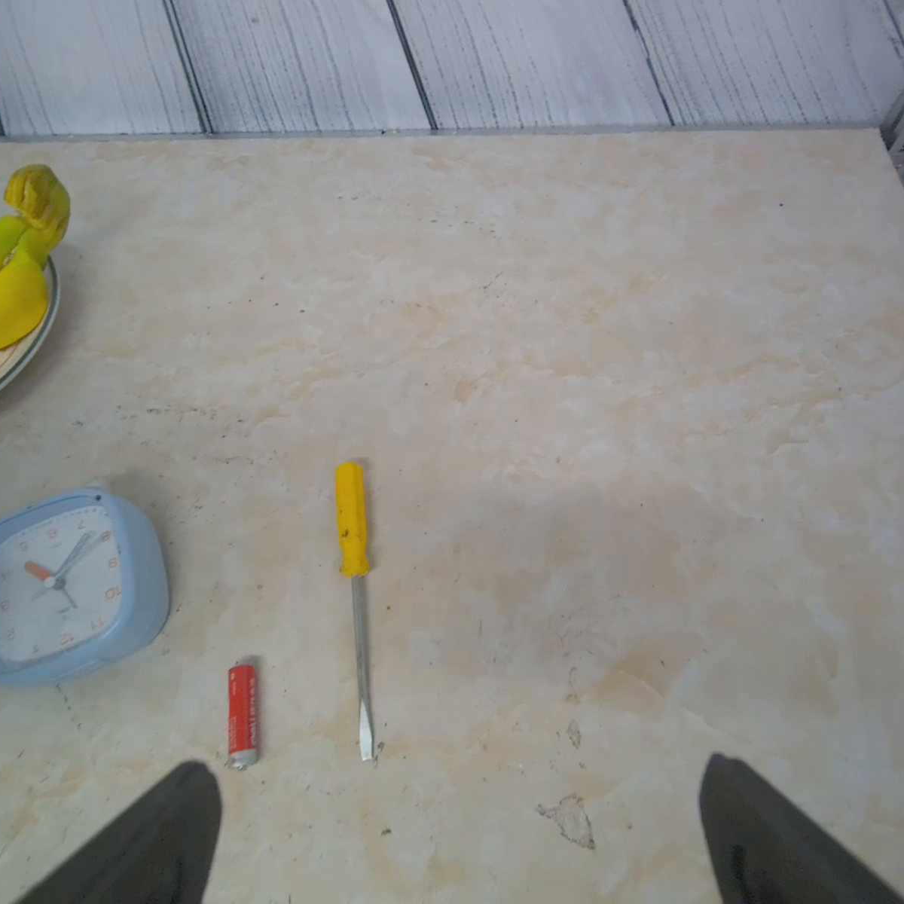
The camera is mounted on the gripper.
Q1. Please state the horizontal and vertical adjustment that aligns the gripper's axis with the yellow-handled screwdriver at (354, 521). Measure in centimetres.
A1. Left 6.6 centimetres, down 6.8 centimetres

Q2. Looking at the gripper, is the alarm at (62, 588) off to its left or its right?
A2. Left

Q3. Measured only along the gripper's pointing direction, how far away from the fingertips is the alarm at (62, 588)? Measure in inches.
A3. 6.0 inches

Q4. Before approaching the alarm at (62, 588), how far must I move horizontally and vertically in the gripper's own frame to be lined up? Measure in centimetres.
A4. Left 21.6 centimetres, down 8.2 centimetres

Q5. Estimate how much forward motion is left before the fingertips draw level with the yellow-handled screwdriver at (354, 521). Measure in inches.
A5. 7.7 inches

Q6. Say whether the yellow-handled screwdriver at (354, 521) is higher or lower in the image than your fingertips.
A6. Higher

